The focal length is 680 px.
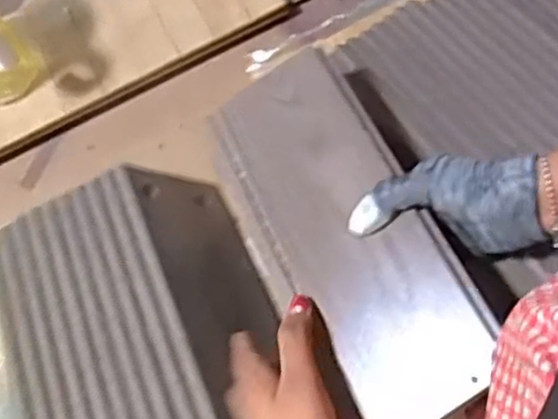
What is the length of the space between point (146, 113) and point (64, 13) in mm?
164

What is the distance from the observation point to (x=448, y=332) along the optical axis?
1.462 ft

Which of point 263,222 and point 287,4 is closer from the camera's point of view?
point 263,222

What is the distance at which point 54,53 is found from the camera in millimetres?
828

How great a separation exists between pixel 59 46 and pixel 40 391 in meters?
0.41

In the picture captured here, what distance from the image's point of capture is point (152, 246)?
0.62 metres

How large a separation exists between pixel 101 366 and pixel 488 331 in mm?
309

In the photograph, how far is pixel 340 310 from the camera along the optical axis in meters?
0.48

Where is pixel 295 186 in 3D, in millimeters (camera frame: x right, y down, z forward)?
(14, -18, 527)

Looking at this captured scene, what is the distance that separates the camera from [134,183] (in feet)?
2.14

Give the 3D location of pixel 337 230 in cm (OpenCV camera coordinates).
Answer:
(4.3, 1.4, 49.8)

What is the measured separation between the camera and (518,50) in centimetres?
60.4

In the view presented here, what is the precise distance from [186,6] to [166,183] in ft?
0.80

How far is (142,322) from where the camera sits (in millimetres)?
592

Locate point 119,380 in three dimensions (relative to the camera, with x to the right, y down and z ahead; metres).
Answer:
(-0.117, 0.127, 0.575)

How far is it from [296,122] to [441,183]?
14.3 cm

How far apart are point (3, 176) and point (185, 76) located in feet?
0.72

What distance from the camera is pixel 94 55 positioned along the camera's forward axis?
822 mm

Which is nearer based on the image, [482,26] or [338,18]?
[482,26]

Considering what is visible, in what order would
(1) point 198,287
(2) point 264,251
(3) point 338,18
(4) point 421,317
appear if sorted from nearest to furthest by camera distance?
1. (4) point 421,317
2. (2) point 264,251
3. (1) point 198,287
4. (3) point 338,18

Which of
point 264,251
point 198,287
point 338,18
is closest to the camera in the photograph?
point 264,251

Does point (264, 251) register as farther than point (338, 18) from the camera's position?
No

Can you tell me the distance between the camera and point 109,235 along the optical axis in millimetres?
629
